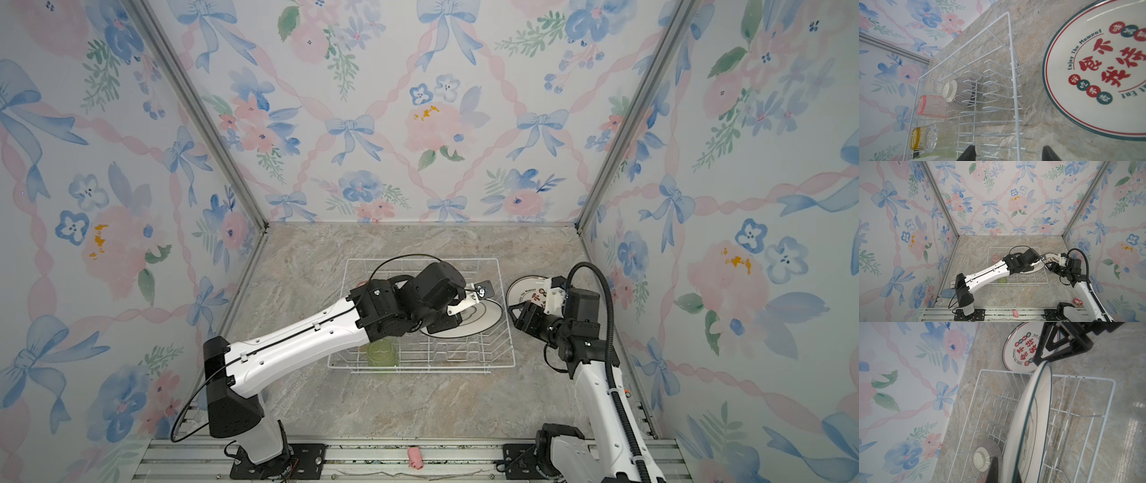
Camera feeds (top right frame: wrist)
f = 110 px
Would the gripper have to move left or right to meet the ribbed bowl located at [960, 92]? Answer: left
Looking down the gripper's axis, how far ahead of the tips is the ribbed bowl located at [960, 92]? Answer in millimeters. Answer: 241 millimeters
